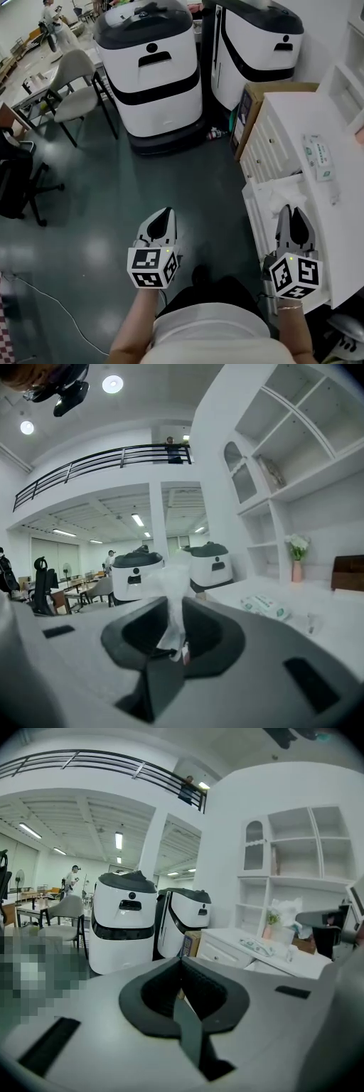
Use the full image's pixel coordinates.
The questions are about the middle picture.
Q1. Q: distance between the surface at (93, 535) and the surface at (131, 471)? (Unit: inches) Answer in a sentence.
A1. distance from the surface at (93, 535) to the surface at (131, 471) is roughly 151.9 in

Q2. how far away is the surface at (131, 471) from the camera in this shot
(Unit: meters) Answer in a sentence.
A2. From the viewpoint of this photo, the surface at (131, 471) is 1.659 m away.

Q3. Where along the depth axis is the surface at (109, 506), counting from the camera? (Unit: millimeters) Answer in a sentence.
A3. The surface at (109, 506) lies at roughly 2517 mm from the camera.

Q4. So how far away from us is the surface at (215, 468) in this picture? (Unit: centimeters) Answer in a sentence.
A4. In camera coordinates, the surface at (215, 468) has a depth of 131.8 cm.

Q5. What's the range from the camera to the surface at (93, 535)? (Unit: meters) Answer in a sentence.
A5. The estimated depth of the surface at (93, 535) from the camera is 3.913 m.

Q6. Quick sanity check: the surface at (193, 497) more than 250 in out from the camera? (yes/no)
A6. No.

